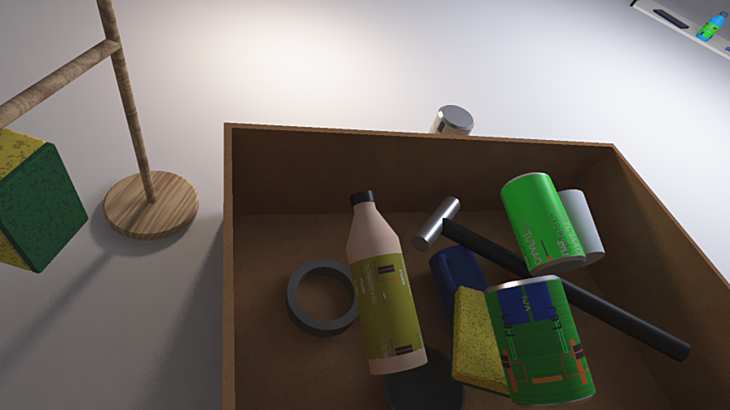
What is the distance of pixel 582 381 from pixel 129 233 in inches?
21.02

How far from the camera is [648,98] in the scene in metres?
1.221

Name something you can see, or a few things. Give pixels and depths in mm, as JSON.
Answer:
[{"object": "can", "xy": [538, 344], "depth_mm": 352}, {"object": "bottle", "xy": [382, 291], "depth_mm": 421}, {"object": "hammer", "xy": [571, 290], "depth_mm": 501}]

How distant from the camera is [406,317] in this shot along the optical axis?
0.419 m

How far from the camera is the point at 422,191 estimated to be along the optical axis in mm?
634

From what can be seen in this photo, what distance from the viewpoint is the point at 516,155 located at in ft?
2.006

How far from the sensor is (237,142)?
479mm

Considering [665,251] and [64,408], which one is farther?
[665,251]

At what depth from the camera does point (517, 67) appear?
1134mm

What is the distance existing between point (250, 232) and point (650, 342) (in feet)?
1.725

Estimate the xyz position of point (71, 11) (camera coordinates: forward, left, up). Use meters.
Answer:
(0.796, 0.585, 0.386)

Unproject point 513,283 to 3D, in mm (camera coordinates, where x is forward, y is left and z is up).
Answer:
(373, -139, -74)

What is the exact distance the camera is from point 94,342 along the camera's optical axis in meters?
0.438

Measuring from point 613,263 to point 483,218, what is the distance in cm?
21.4

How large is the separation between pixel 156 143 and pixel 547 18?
1.414m

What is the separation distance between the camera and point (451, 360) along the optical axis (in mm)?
432

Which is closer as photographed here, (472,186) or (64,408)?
(64,408)

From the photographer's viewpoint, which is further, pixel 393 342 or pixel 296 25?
pixel 296 25
